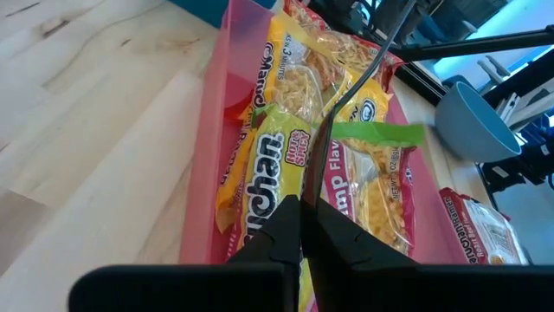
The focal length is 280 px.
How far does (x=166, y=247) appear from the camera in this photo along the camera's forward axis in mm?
158

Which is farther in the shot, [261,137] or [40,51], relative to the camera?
[40,51]

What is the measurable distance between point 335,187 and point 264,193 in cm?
4.1

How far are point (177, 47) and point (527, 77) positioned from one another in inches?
23.97

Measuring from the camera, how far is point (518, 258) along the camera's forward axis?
0.286m

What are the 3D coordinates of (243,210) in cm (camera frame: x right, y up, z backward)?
(-1.7, -2.5, -13.6)

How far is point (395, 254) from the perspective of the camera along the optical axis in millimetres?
62

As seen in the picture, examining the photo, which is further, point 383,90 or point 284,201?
point 383,90

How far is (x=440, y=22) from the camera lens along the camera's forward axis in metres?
3.490

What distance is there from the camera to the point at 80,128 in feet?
0.550

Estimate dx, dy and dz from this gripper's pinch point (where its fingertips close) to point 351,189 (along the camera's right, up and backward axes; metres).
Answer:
(0.030, 0.002, -0.047)

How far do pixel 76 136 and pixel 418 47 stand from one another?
21.52 inches

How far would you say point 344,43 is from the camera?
244 millimetres

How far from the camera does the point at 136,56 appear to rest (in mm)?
222

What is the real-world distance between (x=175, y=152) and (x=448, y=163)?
436 millimetres

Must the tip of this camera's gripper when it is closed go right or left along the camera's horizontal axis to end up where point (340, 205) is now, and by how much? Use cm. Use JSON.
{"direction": "right", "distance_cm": 2.4}

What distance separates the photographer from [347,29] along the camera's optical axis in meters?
0.484

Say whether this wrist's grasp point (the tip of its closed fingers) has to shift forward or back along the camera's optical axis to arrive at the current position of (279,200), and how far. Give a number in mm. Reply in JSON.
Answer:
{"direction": "forward", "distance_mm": 29}

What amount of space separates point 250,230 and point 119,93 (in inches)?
5.58

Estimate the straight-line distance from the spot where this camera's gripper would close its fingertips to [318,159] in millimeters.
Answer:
20

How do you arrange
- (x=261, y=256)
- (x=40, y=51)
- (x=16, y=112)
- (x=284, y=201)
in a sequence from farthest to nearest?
(x=40, y=51) > (x=16, y=112) > (x=284, y=201) > (x=261, y=256)

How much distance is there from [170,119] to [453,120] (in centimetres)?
43.4

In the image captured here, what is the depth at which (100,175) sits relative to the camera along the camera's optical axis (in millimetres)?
160

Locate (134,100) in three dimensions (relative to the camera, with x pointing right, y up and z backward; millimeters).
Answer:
(-103, 41, -199)

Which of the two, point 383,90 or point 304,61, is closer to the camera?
point 304,61

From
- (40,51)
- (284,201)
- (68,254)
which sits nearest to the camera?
(284,201)

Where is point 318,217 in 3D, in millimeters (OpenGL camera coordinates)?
(12, -17, -84)
